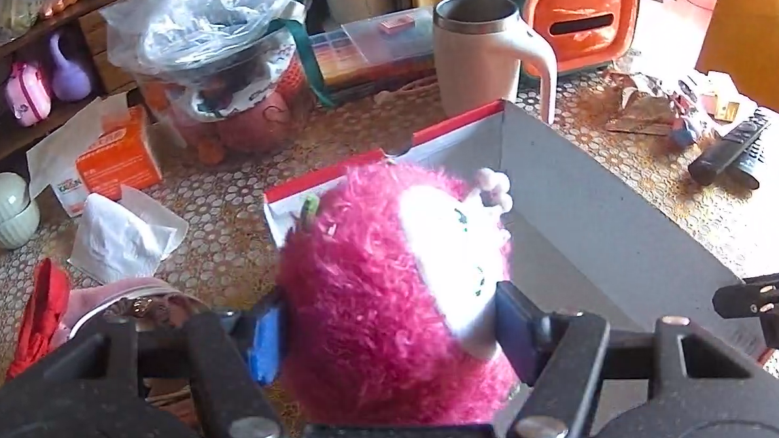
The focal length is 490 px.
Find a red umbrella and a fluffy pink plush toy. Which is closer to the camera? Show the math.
Red umbrella: at (40, 309), depth ≈ 26.4 cm
Fluffy pink plush toy: at (390, 286), depth ≈ 11.7 cm
Depths: 11.7 < 26.4
Closer to the camera: fluffy pink plush toy
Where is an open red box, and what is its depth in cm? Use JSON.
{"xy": [600, 227], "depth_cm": 32.2}
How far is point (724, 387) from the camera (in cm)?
6.1
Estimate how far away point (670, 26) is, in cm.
185.1
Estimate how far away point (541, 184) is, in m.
0.368
